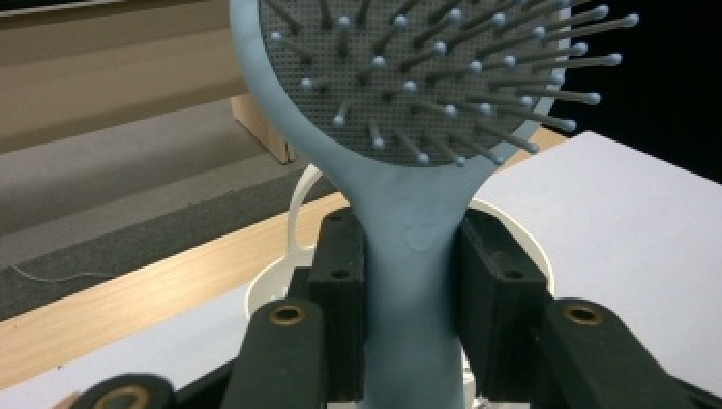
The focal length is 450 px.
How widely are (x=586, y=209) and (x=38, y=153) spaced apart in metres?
2.22

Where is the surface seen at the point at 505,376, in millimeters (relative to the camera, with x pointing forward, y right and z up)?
(74, 24, -29)

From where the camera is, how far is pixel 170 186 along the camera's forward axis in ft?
5.64

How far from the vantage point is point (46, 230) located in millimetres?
1528

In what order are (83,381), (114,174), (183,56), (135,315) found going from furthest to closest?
1. (114,174)
2. (183,56)
3. (135,315)
4. (83,381)

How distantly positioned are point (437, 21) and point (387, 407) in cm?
7.2

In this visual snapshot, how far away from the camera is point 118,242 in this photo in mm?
1467

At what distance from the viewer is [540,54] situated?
8.0 centimetres

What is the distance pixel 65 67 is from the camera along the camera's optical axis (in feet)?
4.22

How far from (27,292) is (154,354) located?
127.4 centimetres

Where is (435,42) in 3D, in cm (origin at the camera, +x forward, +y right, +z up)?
(7.7, 1.3, 2.8)

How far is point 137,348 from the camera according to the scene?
327 millimetres

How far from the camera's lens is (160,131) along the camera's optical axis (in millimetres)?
2099

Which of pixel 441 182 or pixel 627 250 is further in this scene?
pixel 627 250

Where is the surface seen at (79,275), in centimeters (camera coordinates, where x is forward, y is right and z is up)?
(134.8, -83.9, -21.4)

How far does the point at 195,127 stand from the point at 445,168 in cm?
222.4

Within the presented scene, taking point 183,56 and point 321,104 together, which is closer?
point 321,104

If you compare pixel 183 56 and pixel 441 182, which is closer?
pixel 441 182

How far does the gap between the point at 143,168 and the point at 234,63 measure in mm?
635

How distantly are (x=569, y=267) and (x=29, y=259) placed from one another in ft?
5.23

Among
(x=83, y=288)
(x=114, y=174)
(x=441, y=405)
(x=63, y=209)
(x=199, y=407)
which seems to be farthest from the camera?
(x=114, y=174)

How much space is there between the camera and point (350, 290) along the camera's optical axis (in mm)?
71

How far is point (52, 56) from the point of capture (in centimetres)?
125.9
